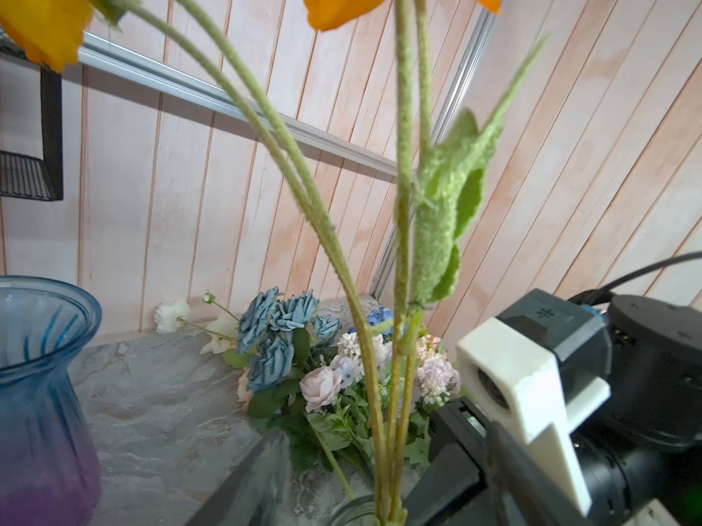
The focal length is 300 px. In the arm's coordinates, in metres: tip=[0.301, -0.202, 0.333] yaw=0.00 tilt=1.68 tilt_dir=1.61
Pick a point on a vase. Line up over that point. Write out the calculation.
Vase: at (34, 316)
Where the gripper would land: (381, 441)
Gap right in the picture ≈ -0.235 m
Gap up in the picture ≈ 0.126 m
Picture right, in the arm's axes = (cos(yaw), sin(yaw)) = (cos(0.00), sin(0.00)) = (1.000, 0.000)
Picture up, in the arm's axes = (-sin(yaw), cos(yaw)) = (0.000, 1.000)
Move = gap right × picture right + gap up × picture up = -0.235 × (1.000, 0.000) + 0.126 × (0.000, 1.000) = (-0.235, 0.126) m
Target = tip + move = (0.301, -0.202) + (-0.235, 0.126) = (0.066, -0.076) m
Length of the move = √((-0.235)² + 0.126²) = 0.267 m
Lined up before moving (within 0.02 m)? 0.267 ≥ 0.02, so no
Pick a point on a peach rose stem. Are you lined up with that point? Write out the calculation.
Peach rose stem: at (329, 453)
Where the gripper would land: (381, 441)
Gap right in the picture ≈ 0.024 m (measured in the arm's xy plane; from this camera angle, the point appears left of the landing spot)
Gap up in the picture ≈ 0.220 m (measured in the arm's xy plane; from this camera angle, the point appears below the landing spot)
Picture right, in the arm's axes = (cos(yaw), sin(yaw)) = (cos(0.00), sin(0.00)) = (1.000, 0.000)
Picture up, in the arm's axes = (-sin(yaw), cos(yaw)) = (0.000, 1.000)
Move = gap right × picture right + gap up × picture up = 0.024 × (1.000, 0.000) + 0.220 × (0.000, 1.000) = (0.024, 0.220) m
Target = tip + move = (0.301, -0.202) + (0.024, 0.220) = (0.325, 0.018) m
Length of the move = √(0.024² + 0.220²) = 0.221 m
Lined up (within 0.02 m)? 0.221 ≥ 0.02, so no
